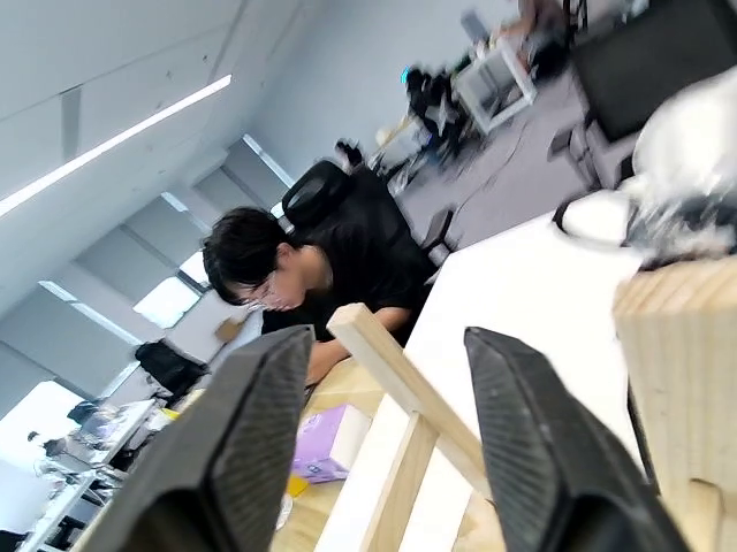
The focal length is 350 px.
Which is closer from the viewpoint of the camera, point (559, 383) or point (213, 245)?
point (559, 383)

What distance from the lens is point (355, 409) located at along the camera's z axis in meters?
0.598

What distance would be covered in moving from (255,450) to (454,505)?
1.230ft

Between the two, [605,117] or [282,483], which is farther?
[605,117]

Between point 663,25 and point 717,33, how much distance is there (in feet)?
0.460

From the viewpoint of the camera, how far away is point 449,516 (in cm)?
36.6

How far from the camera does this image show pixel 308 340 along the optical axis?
3.76 inches

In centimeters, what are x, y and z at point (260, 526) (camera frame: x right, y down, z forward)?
(-2.3, 4.2, 6.7)

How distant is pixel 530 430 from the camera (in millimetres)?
60

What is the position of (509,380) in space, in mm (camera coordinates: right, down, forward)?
(26, 15, 70)

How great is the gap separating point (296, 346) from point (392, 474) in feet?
0.550

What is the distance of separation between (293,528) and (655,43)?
4.990 ft

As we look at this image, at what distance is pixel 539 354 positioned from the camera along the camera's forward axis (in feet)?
0.247

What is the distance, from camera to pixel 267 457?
0.069 m

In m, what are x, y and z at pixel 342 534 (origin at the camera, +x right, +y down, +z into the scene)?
(-0.049, 0.299, 0.453)

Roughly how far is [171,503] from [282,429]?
1.10 inches

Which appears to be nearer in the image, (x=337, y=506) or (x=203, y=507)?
(x=203, y=507)

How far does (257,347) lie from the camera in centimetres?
8.0

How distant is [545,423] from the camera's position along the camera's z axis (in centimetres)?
5.9

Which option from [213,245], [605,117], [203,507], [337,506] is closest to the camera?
[203,507]

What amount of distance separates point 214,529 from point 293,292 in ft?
2.858

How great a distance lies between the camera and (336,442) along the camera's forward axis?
0.545 metres

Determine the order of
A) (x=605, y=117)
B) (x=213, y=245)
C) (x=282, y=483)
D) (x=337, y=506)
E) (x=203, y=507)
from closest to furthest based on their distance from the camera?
(x=203, y=507) → (x=282, y=483) → (x=337, y=506) → (x=213, y=245) → (x=605, y=117)
